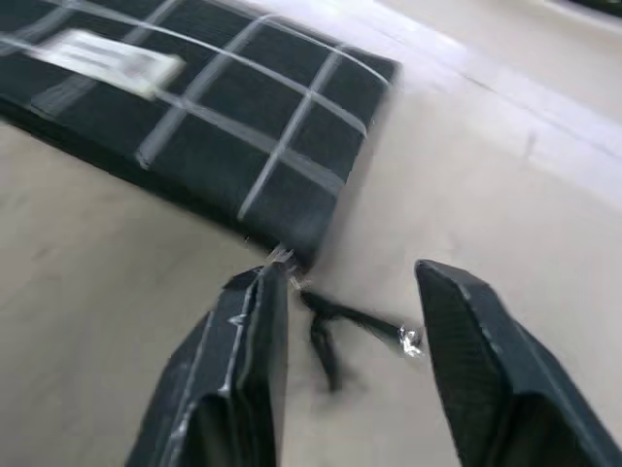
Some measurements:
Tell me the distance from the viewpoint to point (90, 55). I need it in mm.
162 mm.
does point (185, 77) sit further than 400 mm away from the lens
No.
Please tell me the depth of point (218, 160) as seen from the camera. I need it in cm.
14.5 cm.
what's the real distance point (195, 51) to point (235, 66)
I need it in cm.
2.0 cm.
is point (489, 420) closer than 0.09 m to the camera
Yes.
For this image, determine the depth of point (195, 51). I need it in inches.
6.8 in.
